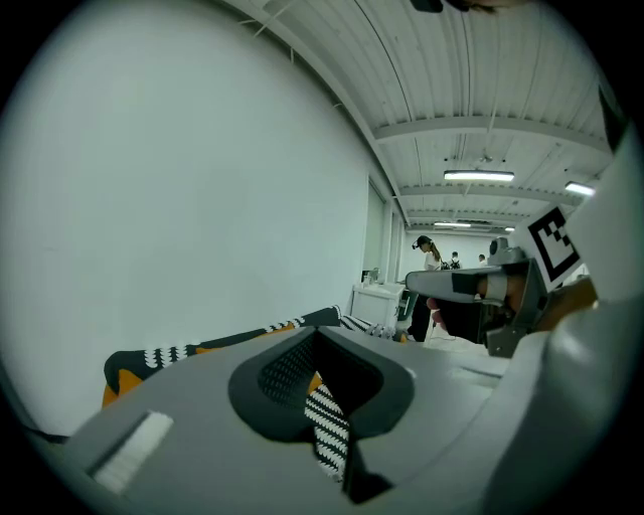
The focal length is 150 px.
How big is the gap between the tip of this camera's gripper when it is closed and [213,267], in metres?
0.692

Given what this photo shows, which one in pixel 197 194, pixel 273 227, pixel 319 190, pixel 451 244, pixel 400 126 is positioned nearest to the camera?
pixel 197 194

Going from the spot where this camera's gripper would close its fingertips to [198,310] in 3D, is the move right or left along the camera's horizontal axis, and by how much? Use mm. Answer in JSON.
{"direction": "left", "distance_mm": 546}

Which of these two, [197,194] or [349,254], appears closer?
[197,194]

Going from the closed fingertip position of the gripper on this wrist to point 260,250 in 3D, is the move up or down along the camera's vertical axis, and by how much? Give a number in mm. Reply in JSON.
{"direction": "up", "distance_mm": 85}

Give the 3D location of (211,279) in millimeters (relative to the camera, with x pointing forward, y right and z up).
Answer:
(592, -490, -100)

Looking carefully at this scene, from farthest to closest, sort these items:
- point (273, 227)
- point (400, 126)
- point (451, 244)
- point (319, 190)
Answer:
point (451, 244) > point (400, 126) > point (319, 190) > point (273, 227)

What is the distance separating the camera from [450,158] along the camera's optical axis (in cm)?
181.8

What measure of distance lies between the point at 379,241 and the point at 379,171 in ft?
4.810

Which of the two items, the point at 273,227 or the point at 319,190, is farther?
the point at 319,190

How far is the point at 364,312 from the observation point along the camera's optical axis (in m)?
1.685

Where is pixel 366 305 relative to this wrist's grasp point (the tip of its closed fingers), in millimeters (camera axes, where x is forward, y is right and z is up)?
(1572, 522, -513)

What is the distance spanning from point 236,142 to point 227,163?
0.447ft

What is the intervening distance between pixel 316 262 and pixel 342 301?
25.33 inches

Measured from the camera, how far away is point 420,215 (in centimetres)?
438.9

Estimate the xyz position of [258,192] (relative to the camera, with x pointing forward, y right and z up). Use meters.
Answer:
(0.748, -0.339, 0.346)

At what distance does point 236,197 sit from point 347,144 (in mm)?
1486

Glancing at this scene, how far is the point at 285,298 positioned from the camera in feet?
3.103

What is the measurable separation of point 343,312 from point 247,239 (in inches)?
51.62

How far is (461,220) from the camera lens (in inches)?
154.55

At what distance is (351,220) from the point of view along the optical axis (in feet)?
5.325

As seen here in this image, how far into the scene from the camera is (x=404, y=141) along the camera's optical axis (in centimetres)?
179.1

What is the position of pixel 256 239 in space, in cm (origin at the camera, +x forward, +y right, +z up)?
(76.5, -34.5, 9.0)

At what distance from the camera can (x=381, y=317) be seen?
159.4 centimetres

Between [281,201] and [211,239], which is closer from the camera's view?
[211,239]

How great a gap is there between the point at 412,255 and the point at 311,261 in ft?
17.095

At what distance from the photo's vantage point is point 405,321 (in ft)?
9.351
